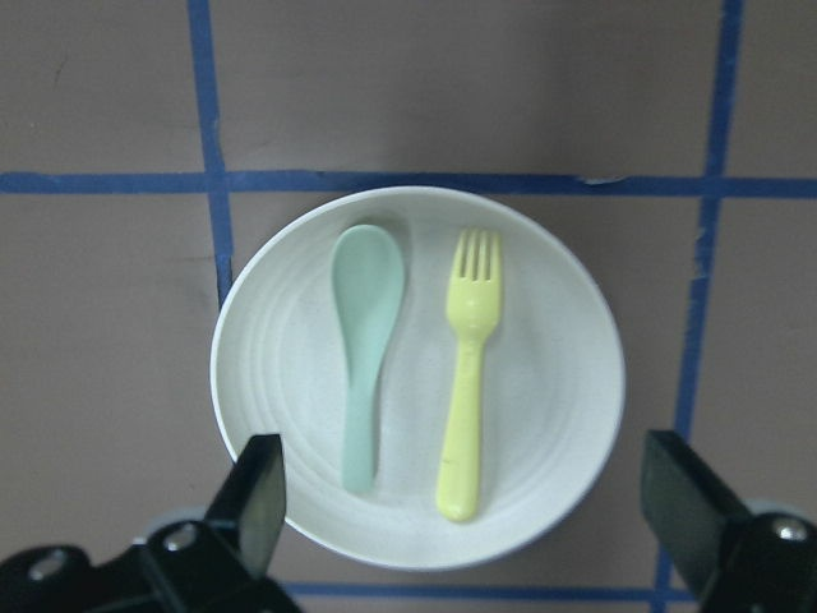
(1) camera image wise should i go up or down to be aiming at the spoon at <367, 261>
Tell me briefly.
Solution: Needs to go up.
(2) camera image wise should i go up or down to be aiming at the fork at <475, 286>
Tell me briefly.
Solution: Needs to go up.
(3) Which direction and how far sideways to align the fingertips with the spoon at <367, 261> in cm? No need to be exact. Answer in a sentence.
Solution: It's 4 cm to the left.
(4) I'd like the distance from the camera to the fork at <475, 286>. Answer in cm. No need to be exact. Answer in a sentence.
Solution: The fork at <475, 286> sits about 28 cm away.
